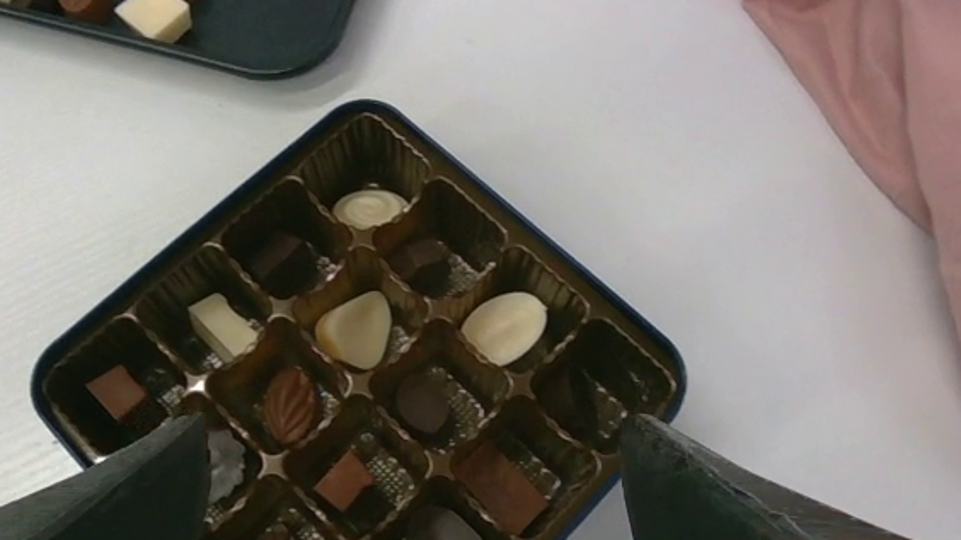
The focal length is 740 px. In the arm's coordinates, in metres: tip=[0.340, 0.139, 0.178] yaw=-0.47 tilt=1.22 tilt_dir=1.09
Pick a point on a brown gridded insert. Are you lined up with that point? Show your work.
Brown gridded insert: pixel (367, 152)
Spot straight below the gripper: (403, 505)
Gap right in the picture ≈ -0.018 m
Gap up in the picture ≈ 0.151 m
Picture right, in the arm's axes = (cos(yaw), sin(yaw)) = (cos(-0.47), sin(-0.47)) = (0.892, -0.453)
Picture up, in the arm's axes = (-sin(yaw), cos(yaw)) = (0.453, 0.892)
Move = gap right × picture right + gap up × picture up = -0.018 × (0.892, -0.453) + 0.151 × (0.453, 0.892) = (0.052, 0.143) m
New position = tip + move = (0.340, 0.139) + (0.052, 0.143) = (0.392, 0.282) m
Distance to move = √(0.052² + 0.143²) = 0.152 m
Lined up (within 0.02 m)? 0.152 ≥ 0.02, so no
